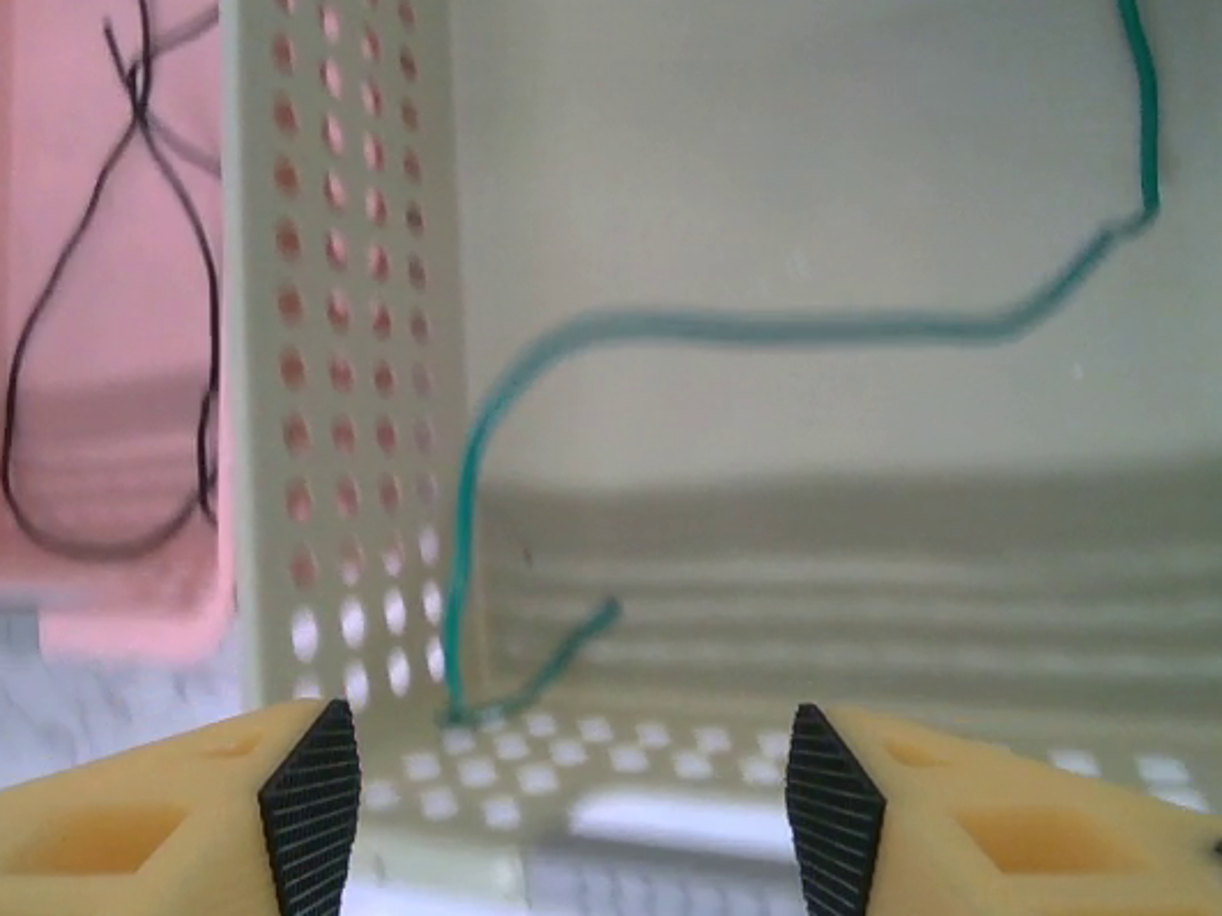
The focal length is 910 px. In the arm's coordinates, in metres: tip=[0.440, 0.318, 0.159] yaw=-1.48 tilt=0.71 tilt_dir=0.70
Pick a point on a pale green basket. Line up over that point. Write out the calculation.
Pale green basket: pixel (327, 254)
Going straight down, the gripper lands at: (831, 603)
Error right in the image: about -0.107 m
Error up in the image: about 0.084 m
Image right, in the arm's axes = (cos(yaw), sin(yaw)) = (cos(-1.48), sin(-1.48)) = (0.091, -0.996)
Image up, in the arm's axes = (-sin(yaw), cos(yaw)) = (0.996, 0.091)
Move = error right * image right + error up * image up = -0.107 * (0.091, -0.996) + 0.084 * (0.996, 0.091) = (0.074, 0.114) m
New position = tip + move = (0.440, 0.318) + (0.074, 0.114) = (0.514, 0.432) m
Length of the move = sqrt(0.074^2 + 0.114^2) = 0.136 m
Lined up to begin with (within 0.02 m)? 0.136 >= 0.02, so no
